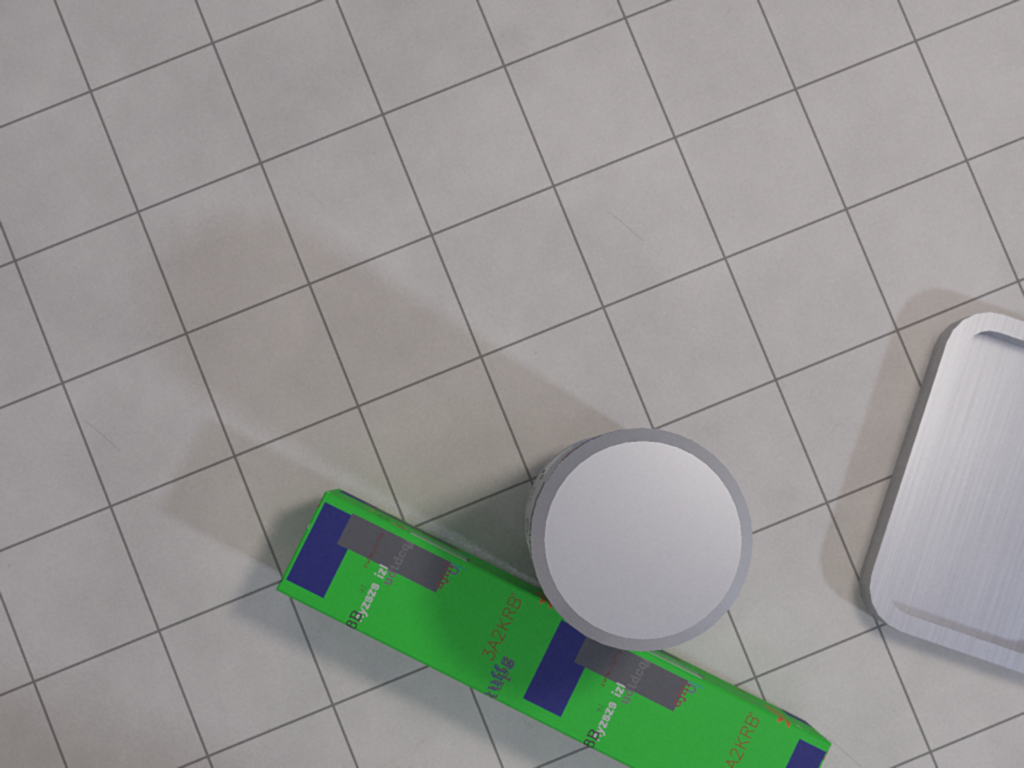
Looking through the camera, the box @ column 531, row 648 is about 49 cm away.
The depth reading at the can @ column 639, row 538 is 41 cm.
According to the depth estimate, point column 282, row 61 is 54 cm from the camera.
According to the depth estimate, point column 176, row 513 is 53 cm from the camera.
